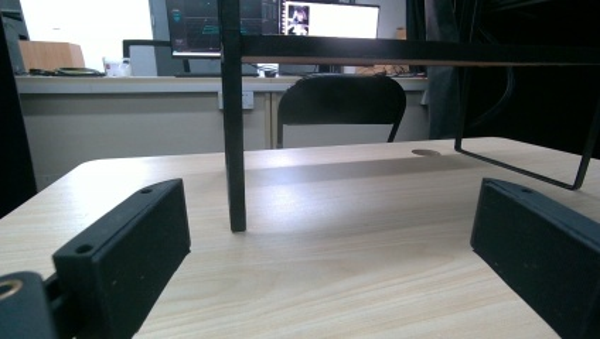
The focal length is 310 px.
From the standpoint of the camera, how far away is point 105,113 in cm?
141.5

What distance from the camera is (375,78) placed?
107.7cm

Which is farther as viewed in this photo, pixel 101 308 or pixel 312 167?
pixel 312 167

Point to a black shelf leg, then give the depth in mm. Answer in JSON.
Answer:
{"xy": [232, 126], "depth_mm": 277}

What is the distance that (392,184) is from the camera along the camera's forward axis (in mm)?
444

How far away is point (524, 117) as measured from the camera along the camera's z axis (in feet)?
4.526

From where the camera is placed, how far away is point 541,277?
0.072m

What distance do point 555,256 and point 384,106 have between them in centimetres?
114.0

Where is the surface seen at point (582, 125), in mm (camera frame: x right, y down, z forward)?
(1086, -173, 1173)

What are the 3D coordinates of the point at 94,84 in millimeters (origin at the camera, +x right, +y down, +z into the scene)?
(-921, -386, 1368)

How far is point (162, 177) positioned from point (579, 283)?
0.481 metres

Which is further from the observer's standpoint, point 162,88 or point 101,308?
point 162,88

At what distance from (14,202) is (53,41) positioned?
3.155 m

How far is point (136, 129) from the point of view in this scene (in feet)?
4.804

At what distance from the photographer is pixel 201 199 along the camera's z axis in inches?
15.19

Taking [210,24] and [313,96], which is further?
[210,24]

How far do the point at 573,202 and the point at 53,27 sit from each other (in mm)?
4555

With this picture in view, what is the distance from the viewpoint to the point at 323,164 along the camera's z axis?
538 mm
